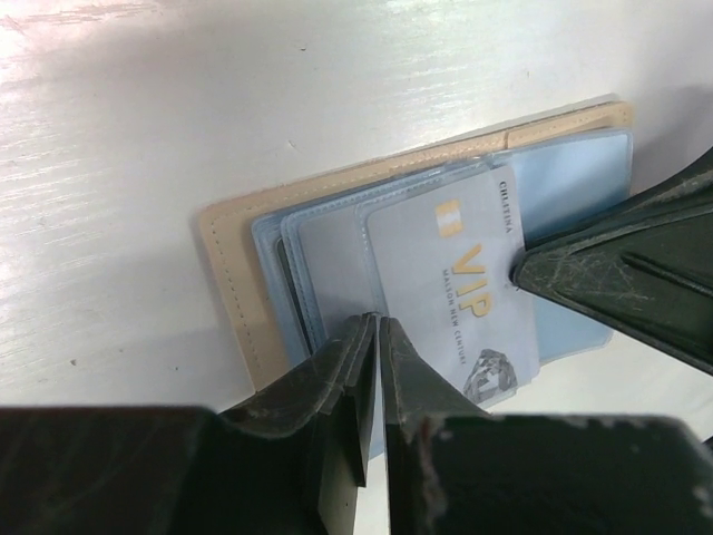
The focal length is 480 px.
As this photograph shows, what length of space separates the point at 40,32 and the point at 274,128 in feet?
0.172

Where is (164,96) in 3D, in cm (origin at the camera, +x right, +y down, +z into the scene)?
(-4.6, -4.1, 11.8)

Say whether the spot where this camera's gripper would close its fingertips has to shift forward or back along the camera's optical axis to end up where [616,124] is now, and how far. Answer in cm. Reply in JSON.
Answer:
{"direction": "forward", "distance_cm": 2.8}

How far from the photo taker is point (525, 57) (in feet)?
0.503

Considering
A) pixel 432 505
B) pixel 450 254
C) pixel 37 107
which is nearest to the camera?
pixel 432 505

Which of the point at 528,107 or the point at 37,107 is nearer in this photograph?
the point at 37,107

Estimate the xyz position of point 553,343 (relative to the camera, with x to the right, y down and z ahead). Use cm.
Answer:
(8.1, 3.1, 19.2)

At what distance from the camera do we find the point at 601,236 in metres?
0.149

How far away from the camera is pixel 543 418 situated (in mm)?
32

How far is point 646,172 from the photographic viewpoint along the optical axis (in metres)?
0.194

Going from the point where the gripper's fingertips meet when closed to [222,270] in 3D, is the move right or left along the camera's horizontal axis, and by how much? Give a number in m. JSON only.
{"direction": "left", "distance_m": 0.043}

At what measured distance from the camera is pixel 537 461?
0.097ft

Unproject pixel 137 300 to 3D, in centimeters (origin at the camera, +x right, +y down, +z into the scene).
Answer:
(-5.8, 0.9, 13.2)

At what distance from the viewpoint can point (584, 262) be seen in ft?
0.500

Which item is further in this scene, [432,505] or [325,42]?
[325,42]

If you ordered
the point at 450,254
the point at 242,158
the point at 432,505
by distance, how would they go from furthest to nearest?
the point at 450,254 > the point at 242,158 > the point at 432,505

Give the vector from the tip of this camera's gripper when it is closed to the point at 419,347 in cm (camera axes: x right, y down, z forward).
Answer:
(1.5, 0.8, 0.9)

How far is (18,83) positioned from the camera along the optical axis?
107 mm

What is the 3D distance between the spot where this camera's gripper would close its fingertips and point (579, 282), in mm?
69

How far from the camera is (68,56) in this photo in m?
0.109

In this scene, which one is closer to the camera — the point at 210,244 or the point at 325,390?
the point at 325,390

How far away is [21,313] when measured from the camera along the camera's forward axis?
0.402 feet

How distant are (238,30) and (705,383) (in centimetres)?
31.8

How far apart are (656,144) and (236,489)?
212mm

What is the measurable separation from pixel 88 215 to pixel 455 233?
10.0 cm

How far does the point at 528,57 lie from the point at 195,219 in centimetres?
11.5
